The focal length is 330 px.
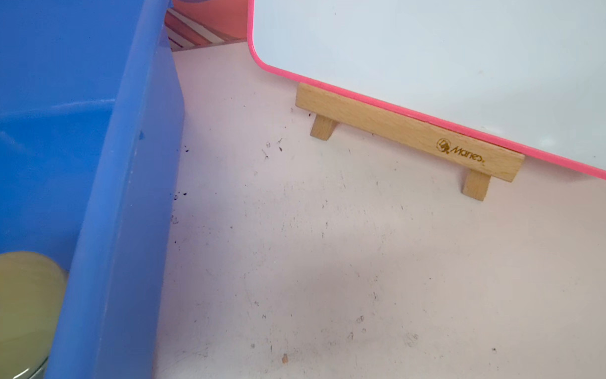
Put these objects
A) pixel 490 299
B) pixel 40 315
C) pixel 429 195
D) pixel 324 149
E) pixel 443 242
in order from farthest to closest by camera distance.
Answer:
pixel 324 149 > pixel 429 195 > pixel 443 242 > pixel 490 299 > pixel 40 315

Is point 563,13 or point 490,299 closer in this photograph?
point 563,13

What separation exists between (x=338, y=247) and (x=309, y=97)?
0.130m

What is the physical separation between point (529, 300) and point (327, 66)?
9.69 inches

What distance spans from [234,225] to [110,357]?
15.2cm

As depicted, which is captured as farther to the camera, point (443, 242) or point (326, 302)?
point (443, 242)

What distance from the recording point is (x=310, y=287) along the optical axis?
0.882ft

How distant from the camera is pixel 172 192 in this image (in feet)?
1.053

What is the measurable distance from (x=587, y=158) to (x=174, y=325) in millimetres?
334

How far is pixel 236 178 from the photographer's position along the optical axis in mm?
338

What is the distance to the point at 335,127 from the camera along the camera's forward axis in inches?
14.23

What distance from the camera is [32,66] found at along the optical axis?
377mm

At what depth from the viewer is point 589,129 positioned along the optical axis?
241mm

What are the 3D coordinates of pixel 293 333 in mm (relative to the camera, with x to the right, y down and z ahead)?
(-8, 104, 248)

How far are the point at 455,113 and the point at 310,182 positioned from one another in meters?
0.137

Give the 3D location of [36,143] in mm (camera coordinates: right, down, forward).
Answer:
(-297, -45, 384)

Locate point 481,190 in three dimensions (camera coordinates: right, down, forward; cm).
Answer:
(16.1, 0.2, 30.1)

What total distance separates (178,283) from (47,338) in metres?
0.108

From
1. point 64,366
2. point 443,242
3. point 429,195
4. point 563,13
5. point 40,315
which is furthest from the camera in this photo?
point 429,195

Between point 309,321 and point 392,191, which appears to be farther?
point 392,191

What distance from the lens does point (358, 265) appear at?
0.277 metres

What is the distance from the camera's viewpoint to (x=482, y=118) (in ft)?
0.888

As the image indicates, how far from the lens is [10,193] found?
1.133 feet
